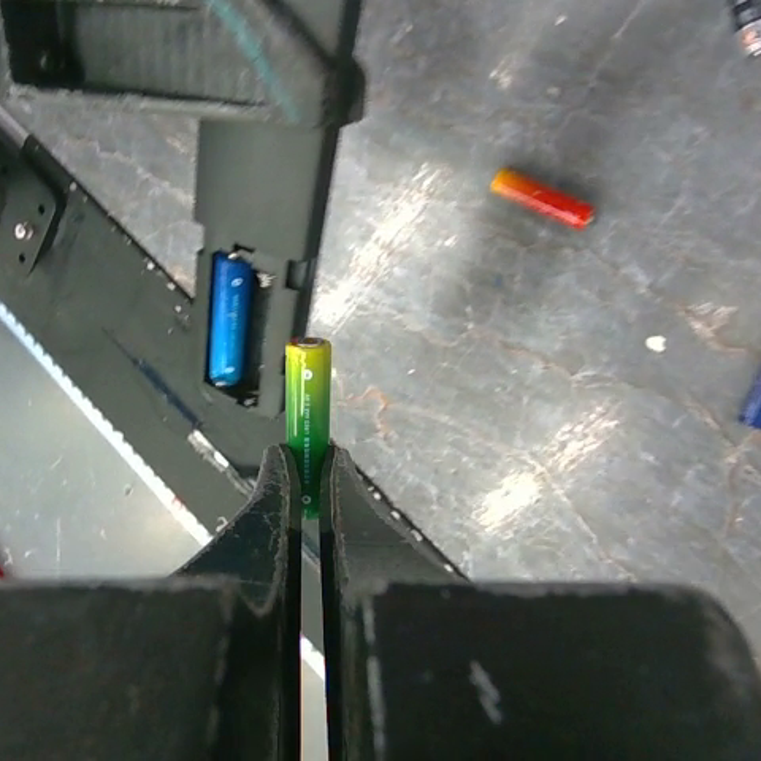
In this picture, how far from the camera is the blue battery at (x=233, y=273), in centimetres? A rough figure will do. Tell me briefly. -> From the lens, the blue battery at (x=233, y=273) is about 18 cm away.
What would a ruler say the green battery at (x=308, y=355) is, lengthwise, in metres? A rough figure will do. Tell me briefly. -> The overall length of the green battery at (x=308, y=355) works out to 0.04 m.
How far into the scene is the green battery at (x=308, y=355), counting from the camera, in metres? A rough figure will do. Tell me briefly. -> Along the camera's viewing axis, the green battery at (x=308, y=355) is 0.13 m out.
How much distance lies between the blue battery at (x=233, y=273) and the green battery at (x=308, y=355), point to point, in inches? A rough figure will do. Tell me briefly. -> The blue battery at (x=233, y=273) and the green battery at (x=308, y=355) are 2 in apart.
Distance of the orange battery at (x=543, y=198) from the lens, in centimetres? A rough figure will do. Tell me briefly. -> The orange battery at (x=543, y=198) has a depth from the camera of 25 cm.
